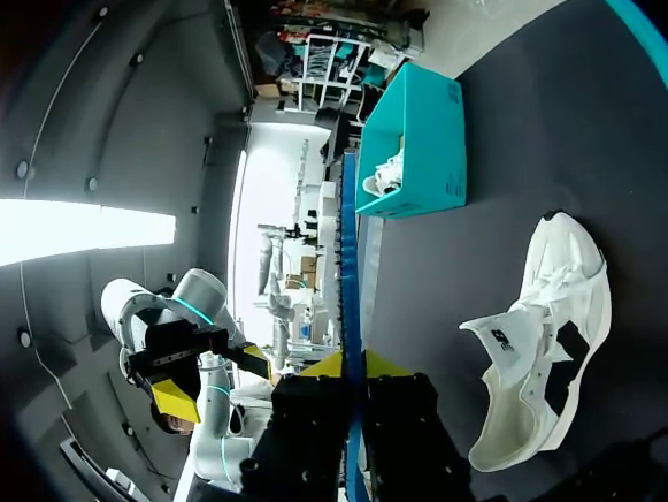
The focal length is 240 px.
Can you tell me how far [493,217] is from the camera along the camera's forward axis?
323 millimetres

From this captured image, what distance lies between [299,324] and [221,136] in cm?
432.9

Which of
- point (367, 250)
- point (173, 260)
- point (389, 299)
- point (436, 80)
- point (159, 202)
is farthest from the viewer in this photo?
point (173, 260)

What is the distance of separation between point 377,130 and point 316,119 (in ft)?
13.734

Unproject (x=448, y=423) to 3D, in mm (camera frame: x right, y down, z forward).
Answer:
(218, 338, 345)

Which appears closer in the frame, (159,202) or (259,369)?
(259,369)

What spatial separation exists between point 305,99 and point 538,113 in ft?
16.746

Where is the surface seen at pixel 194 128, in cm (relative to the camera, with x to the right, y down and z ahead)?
(-265.7, -230.4, 356.7)

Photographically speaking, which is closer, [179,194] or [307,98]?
[179,194]

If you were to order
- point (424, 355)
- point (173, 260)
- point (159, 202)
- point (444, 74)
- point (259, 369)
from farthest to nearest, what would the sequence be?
point (173, 260) > point (159, 202) > point (444, 74) > point (424, 355) > point (259, 369)

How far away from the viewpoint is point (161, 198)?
3087 millimetres

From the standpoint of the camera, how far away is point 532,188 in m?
0.240

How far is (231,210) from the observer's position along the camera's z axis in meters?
4.525

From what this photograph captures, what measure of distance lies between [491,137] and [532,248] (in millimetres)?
241

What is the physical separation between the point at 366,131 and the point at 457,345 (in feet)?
2.225

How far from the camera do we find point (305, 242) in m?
4.240

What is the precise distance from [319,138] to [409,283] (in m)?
4.708

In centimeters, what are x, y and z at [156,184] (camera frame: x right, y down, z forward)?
(-275.0, -104.0, 288.9)

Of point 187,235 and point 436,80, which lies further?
point 187,235

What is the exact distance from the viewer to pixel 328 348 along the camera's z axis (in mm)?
2214

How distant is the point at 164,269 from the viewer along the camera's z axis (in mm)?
3368

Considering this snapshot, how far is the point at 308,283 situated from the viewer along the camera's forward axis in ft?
15.282

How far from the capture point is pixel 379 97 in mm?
1372
